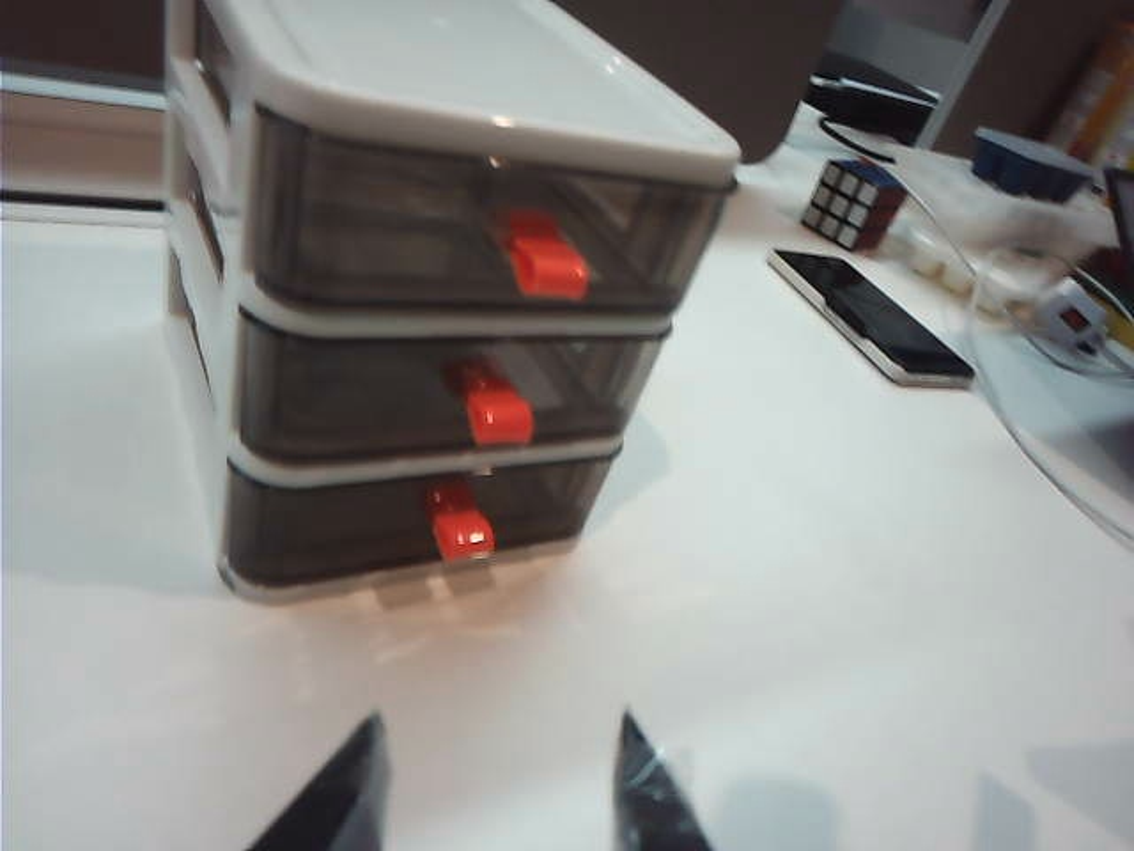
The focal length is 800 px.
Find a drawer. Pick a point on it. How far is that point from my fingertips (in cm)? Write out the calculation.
Where the fingertips would meet: pixel (503, 750), depth ≈ 9.5 cm
Drawer: pixel (293, 536), depth ≈ 24.5 cm
Ahead = object depth - fingertip depth = 24.5 - 9.5 = 15.0 cm
Right of the fingertips ≈ -7.9 cm
Down from the fingertips ≈ -0.5 cm
Total distance = √(ahead² + right² + down²) = √(15.0² + (-7.9)² + (-0.5)²) = 17.0 cm
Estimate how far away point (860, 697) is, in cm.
30.1
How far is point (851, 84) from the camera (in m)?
1.117
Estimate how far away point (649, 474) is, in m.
0.374
